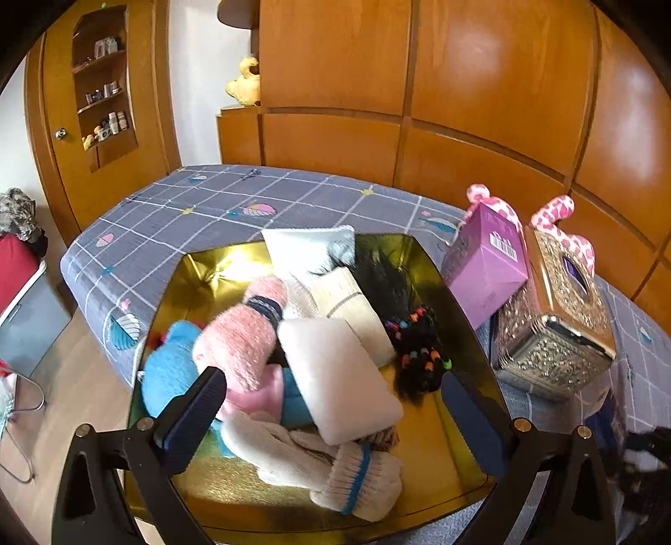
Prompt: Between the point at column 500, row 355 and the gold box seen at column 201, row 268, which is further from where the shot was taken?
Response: gold box seen at column 201, row 268

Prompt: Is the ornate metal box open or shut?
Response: The ornate metal box is shut.

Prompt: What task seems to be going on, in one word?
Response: Sorting

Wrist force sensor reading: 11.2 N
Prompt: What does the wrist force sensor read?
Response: The wrist force sensor reads 11.2 N.

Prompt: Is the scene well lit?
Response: Yes, the scene is brightly lit and mostly clear.

